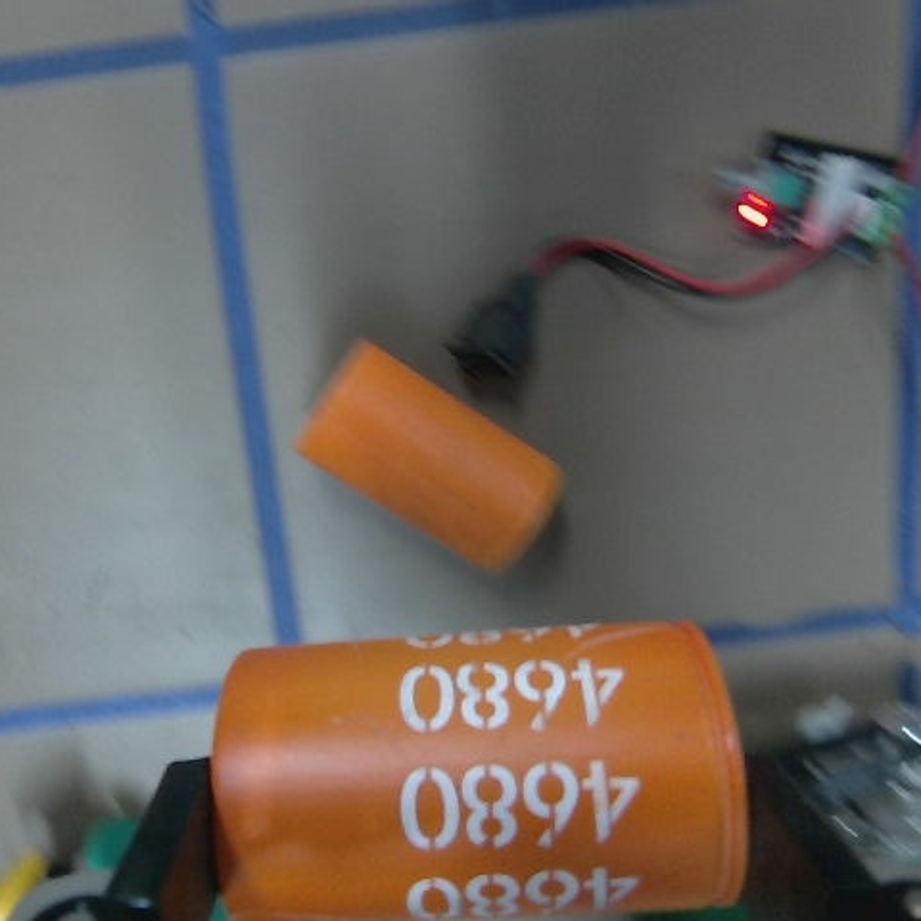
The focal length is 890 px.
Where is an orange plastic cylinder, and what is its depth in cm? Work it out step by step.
Location: (545, 768)
Endpoints: (213, 784), (741, 764)
Size in the image = sqrt((741 - 213)^2 + (784 - 764)^2) = 528 px
True size ≈ 8.0 cm
Depth = focal length * true size / size in the image = 890 * 8.0 / 528 = 13.5 cm
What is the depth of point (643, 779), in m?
0.132
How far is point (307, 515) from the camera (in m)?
0.333
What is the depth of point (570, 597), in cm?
34.1
